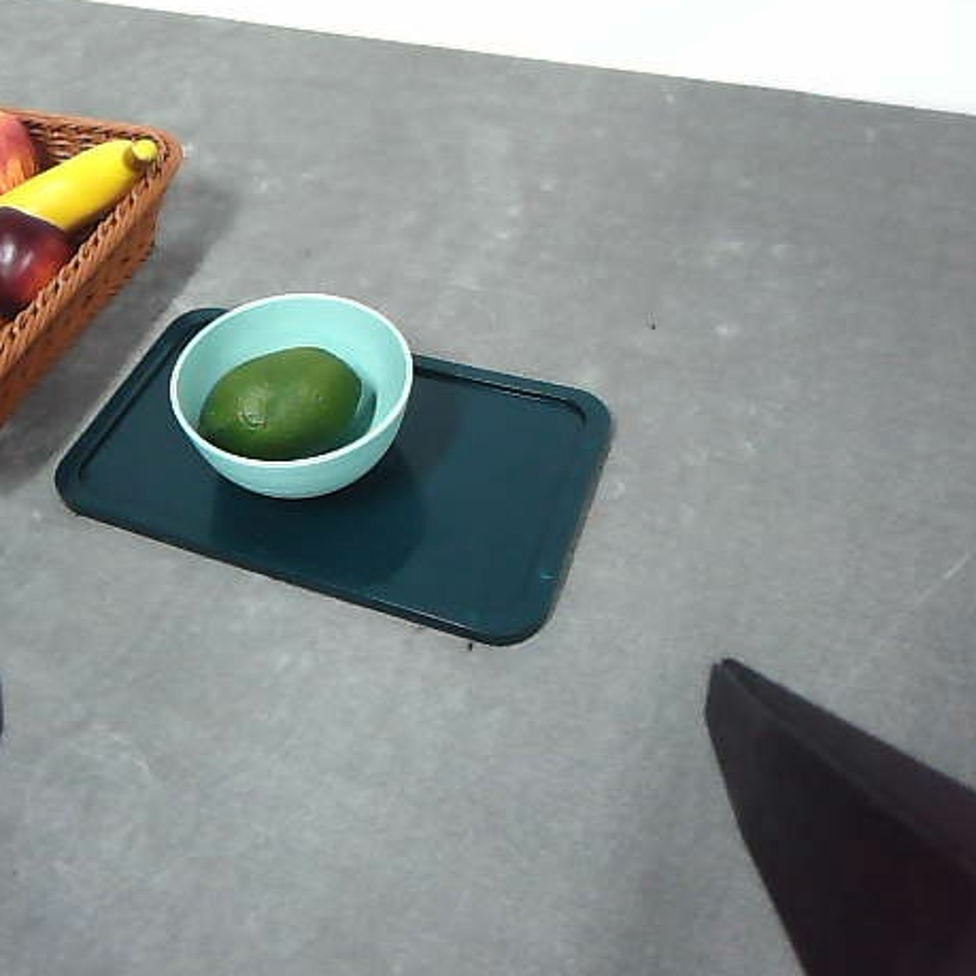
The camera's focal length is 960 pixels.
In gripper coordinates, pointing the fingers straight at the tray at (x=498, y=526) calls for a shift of 7.2 cm to the right and 12.8 cm down.
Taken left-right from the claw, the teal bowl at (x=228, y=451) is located 6.1 cm to the left.
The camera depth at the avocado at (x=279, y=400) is 46.7 cm.
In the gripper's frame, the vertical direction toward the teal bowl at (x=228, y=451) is down.
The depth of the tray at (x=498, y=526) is 47.2 cm.
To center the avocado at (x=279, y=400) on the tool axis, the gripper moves 3.6 cm to the left and 6.9 cm down.
